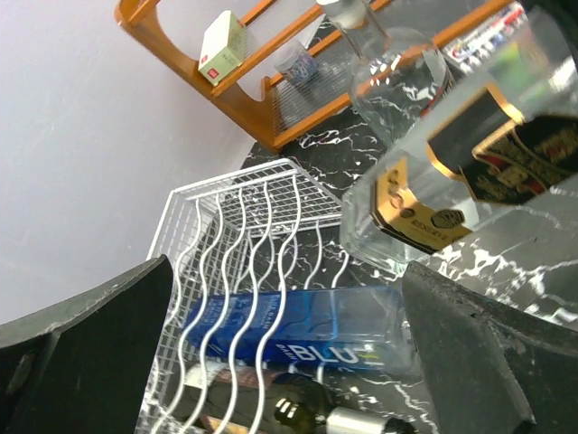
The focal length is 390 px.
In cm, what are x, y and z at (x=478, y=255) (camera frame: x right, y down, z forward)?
(18.4, 3.7, 37.7)

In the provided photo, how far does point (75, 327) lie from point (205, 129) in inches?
25.42

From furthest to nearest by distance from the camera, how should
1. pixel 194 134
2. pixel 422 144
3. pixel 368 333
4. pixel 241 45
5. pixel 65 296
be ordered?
pixel 194 134 → pixel 65 296 → pixel 241 45 → pixel 368 333 → pixel 422 144

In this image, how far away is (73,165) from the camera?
1.899ft

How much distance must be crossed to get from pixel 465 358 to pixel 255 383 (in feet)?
1.077

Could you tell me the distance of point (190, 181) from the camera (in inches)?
27.42

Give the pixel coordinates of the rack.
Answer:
(230, 217)

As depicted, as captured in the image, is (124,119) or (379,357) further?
(124,119)

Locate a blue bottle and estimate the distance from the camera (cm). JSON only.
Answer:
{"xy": [302, 330], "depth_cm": 37.4}

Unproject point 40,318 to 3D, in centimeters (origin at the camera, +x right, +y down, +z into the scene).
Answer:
(-5.7, 2.3, 8.9)

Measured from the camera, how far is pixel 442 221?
241 mm

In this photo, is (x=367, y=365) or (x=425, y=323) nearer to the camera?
(x=425, y=323)

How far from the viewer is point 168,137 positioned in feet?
2.160

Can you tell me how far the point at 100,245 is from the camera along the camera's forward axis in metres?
0.625

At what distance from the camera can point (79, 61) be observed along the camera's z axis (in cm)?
55.8

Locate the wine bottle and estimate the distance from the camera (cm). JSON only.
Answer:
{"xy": [456, 163], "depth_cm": 20.9}

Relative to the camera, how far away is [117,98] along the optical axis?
59.9 cm

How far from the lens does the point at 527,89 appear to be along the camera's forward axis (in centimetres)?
17.6

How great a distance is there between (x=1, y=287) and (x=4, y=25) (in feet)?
1.159

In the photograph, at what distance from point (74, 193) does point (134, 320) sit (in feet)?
1.809
